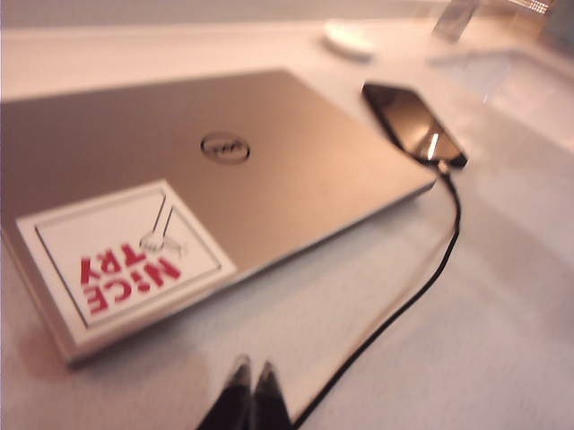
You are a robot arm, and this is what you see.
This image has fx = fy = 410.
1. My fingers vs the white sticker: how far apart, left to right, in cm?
left: 9.2 cm
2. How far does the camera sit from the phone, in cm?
around 47.8 cm
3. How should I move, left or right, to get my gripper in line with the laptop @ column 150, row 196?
left
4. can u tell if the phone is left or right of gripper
right
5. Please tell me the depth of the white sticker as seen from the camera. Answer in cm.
around 23.2 cm
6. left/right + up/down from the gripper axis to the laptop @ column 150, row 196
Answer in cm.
left: 8.9 cm; down: 4.1 cm
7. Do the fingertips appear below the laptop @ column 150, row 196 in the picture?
yes
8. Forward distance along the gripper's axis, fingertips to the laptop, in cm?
around 17.9 cm
